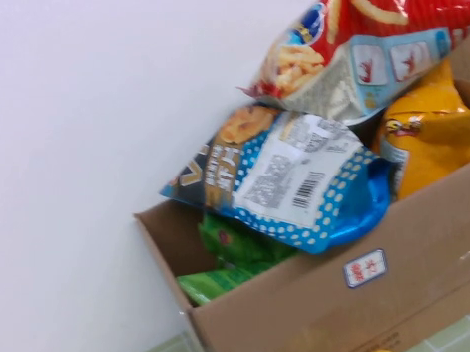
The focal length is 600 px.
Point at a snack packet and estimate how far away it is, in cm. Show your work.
Location: (429, 135)
Endpoints: (406, 94), (451, 172)
Apparent span = √((451 - 406)² + (172 - 94)²) = 90 px
Actual span ≈ 7.6 cm
Depth = focal length × actual span / apparent span = 600 × 7.6 / 90 = 50.7 cm
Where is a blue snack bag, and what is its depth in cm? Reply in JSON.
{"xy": [291, 175], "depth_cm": 48.0}
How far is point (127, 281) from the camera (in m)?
0.632
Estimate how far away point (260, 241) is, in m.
0.533
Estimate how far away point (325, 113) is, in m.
0.507
